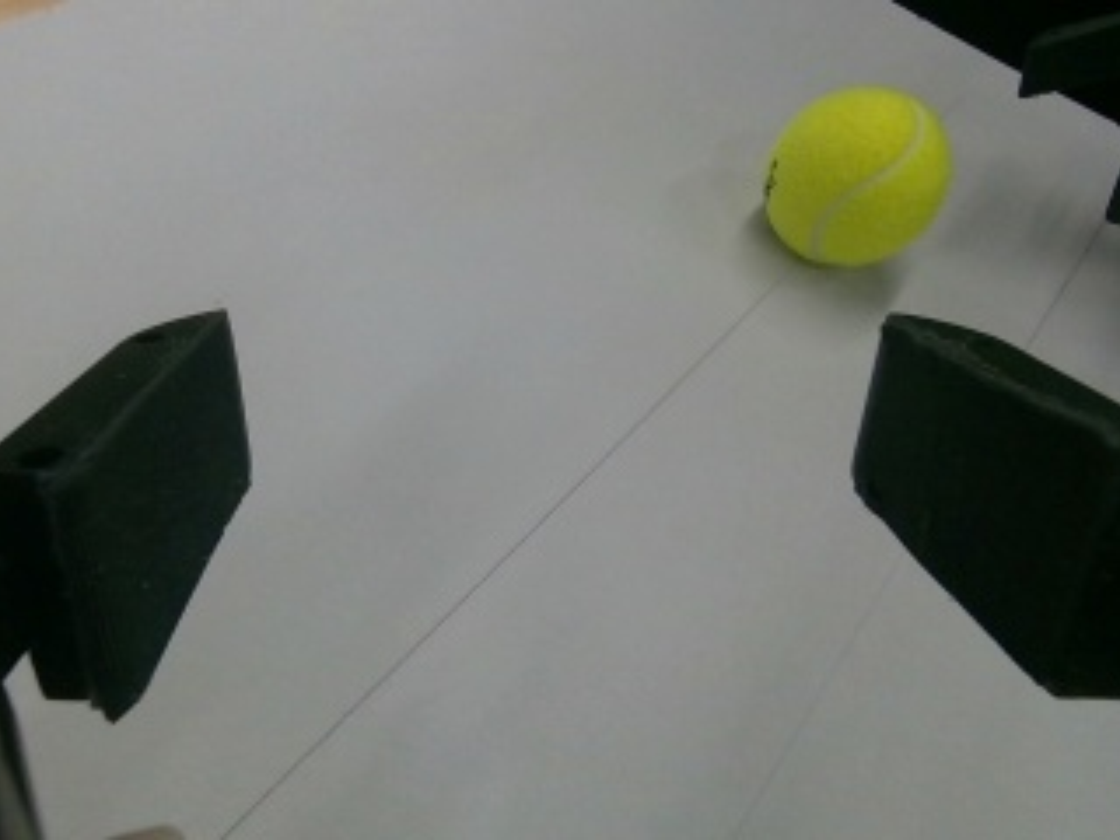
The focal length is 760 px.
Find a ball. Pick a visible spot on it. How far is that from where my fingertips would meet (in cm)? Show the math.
Where the fingertips would meet: at (537, 387), depth ≈ 10.8 cm
Ball: at (859, 173), depth ≈ 26.9 cm
Ahead = object depth − fingertip depth = 26.9 − 10.8 = 16.1 cm
Right of the fingertips ≈ 12.2 cm
Down from the fingertips ≈ -8.4 cm
Total distance = √(ahead² + right² + down²) = √(16.1² + 12.2² + (-8.4)²) = 21.9 cm
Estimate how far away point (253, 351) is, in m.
0.24
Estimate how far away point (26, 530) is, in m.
0.07
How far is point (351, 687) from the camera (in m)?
0.19
